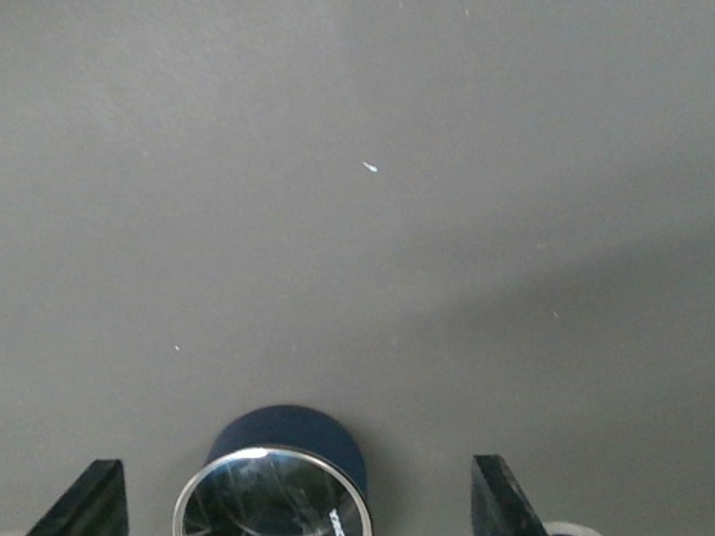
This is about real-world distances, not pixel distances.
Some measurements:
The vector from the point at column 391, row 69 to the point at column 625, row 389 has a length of 361 millimetres.
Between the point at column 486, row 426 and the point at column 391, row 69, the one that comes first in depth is the point at column 391, row 69.
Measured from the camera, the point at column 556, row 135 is 500 millimetres away.
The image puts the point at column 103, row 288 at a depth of 535 millimetres.
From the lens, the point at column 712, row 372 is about 554 millimetres away.
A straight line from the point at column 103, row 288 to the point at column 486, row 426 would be 380 millimetres long.
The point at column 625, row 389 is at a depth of 558 millimetres.
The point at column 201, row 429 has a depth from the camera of 570 millimetres.
